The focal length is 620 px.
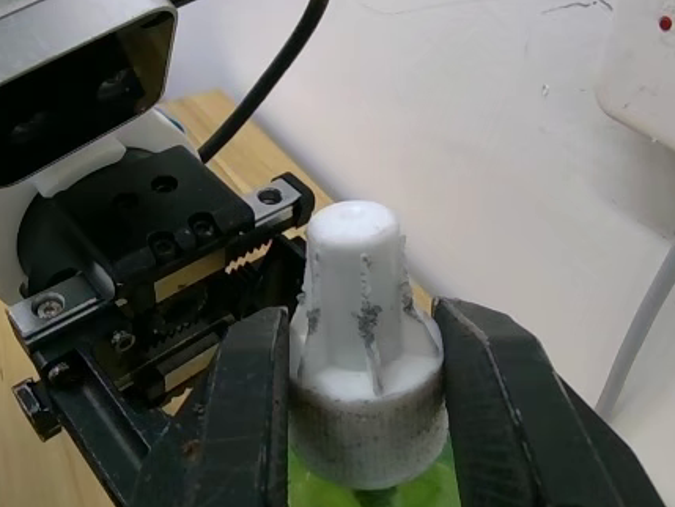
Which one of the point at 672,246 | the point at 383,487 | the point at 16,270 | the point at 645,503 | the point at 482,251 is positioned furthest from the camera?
the point at 482,251

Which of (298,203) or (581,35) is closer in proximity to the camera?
(298,203)

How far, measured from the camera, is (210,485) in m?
0.061

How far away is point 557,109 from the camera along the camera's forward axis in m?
0.291

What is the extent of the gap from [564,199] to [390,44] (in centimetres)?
15.5

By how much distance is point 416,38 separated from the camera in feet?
1.202

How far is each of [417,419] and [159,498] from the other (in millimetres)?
43

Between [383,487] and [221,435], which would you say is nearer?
[221,435]

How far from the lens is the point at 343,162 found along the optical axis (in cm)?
49.2

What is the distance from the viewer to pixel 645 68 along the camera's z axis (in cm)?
19.3

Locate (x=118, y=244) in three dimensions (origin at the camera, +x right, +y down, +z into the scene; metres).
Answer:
(-0.047, -0.002, 0.129)

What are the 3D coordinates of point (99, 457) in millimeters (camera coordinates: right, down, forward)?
(-43, 37, 108)

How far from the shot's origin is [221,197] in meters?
0.144

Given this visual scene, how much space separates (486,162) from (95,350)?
0.269 m

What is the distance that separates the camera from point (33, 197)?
0.130 m

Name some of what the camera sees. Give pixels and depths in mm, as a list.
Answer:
- white cap (353, 298): 87 mm

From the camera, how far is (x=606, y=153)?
10.74 inches

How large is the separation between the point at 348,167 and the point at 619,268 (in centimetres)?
24.8
